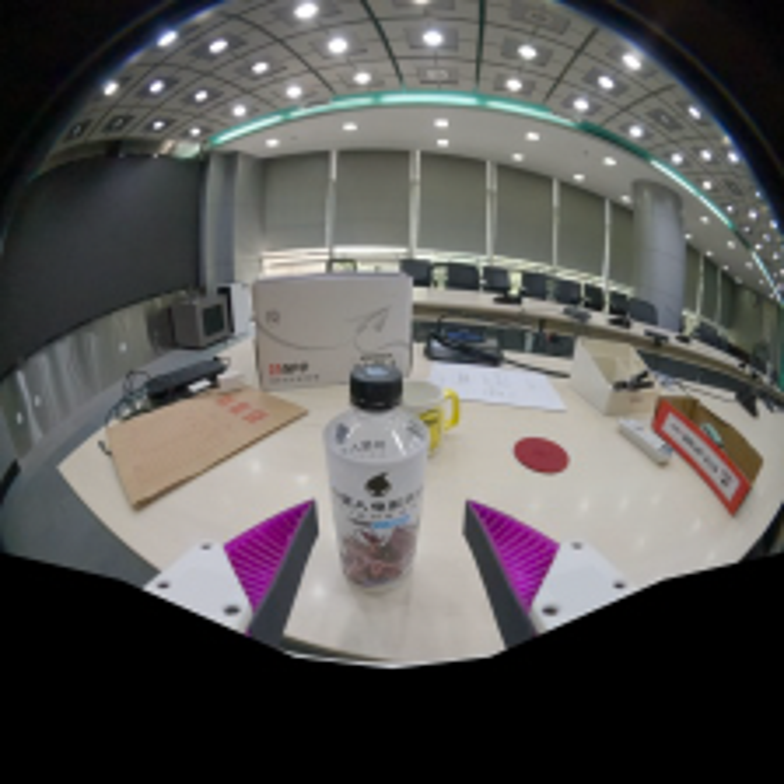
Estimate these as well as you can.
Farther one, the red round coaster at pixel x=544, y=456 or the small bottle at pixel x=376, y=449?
Farther: the red round coaster
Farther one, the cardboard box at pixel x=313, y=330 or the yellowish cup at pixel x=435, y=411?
Farther: the cardboard box
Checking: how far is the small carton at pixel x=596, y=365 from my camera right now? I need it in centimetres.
It's roughly 55.2cm from the lens.
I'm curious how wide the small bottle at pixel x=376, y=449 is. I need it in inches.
The small bottle at pixel x=376, y=449: about 2.2in.
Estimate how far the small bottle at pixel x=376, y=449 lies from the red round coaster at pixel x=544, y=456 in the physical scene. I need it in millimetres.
roughly 341mm
